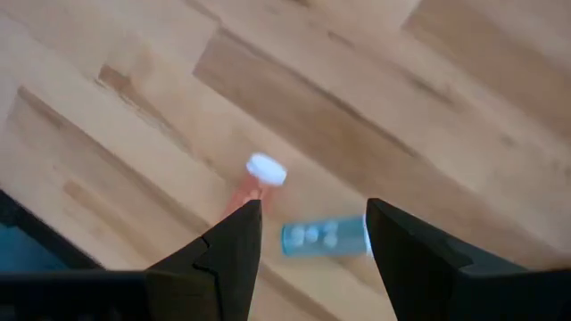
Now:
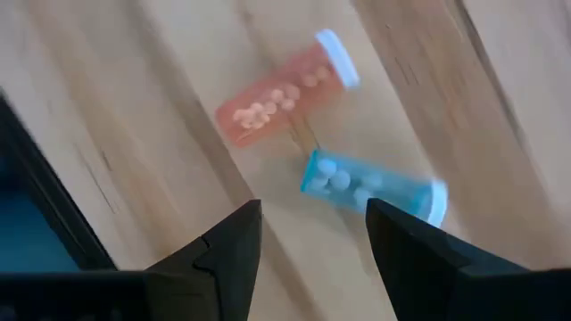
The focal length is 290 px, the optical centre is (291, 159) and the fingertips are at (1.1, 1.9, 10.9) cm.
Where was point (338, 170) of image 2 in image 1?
[306, 230]
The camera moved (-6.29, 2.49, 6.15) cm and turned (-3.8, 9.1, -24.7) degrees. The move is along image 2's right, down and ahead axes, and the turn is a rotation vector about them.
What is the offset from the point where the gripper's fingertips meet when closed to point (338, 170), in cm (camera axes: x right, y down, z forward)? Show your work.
In image 1: (306, 230)
Lens distortion: small
Without the rotation = (306, 230) rotated by (3.8, -9.1, 24.7) degrees = (234, 201)
Shift in x = 234 - 338 = -104 px
Pixels from centre = 234 - 291 = -57 px
Depth = (focal length · move right - pixels from centre · move ahead) / shift = (290 · (-6.29) - (-57) · 6.15) / (-104) = (-1824.1 - (-350.55)) / (-104) = -1473.55 / (-104) = 14.2 cm
Right of the camera = (x - centre x) · depth / focal length = (338 - 291) · 14.2 / 290 = 2.3 cm
Down from the camera = (y - centre y) · depth / focal length = (170 - 159) · 14.2 / 290 = 0.5 cm
Offset = (right, down, depth) - fingertips = (2.3, 0.5, 14.2) - (1.1, 1.9, 10.9) = (1.2, -1.4, 3.3) cm
Is that point where the fingertips would close? no
